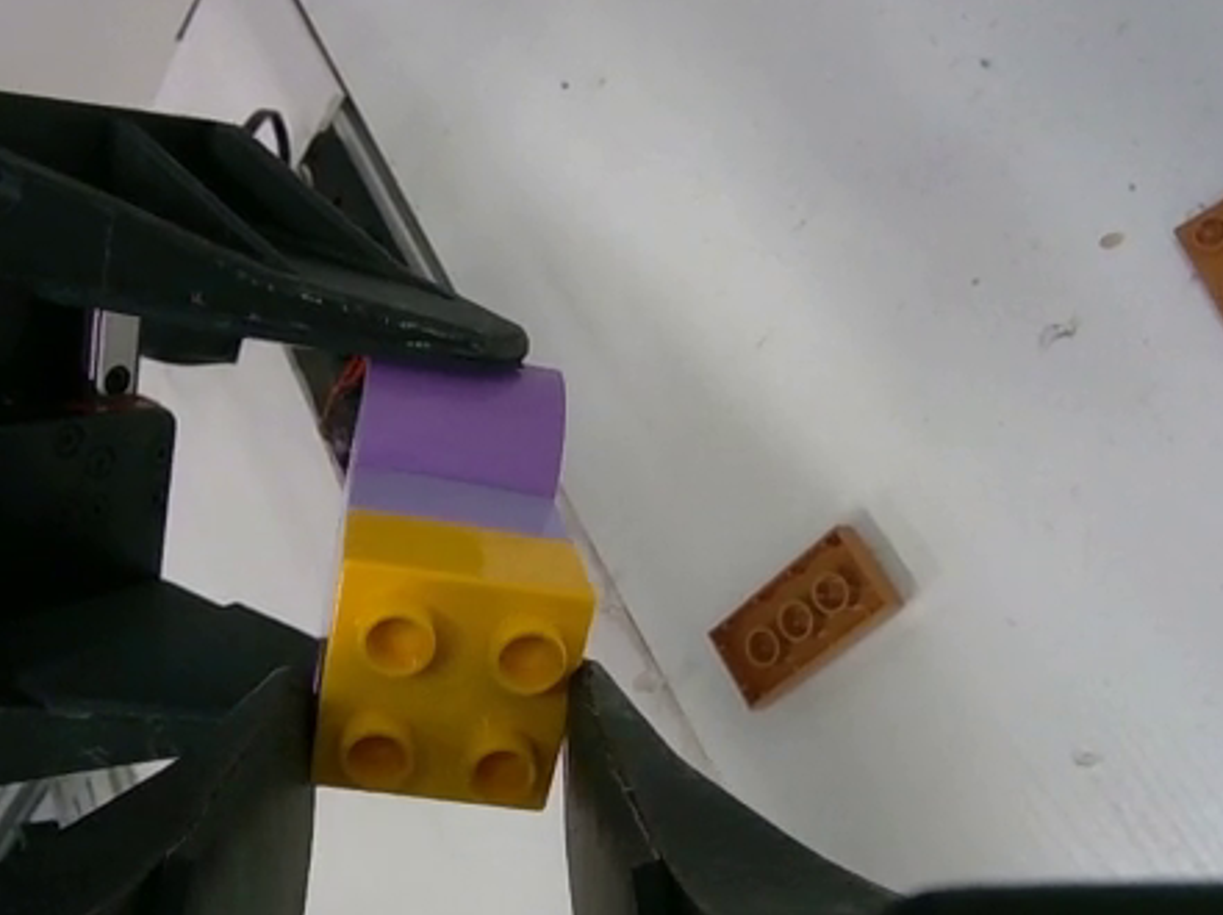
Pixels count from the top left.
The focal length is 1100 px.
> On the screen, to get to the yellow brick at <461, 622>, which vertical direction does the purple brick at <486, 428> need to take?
Down
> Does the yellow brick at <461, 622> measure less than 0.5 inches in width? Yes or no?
No
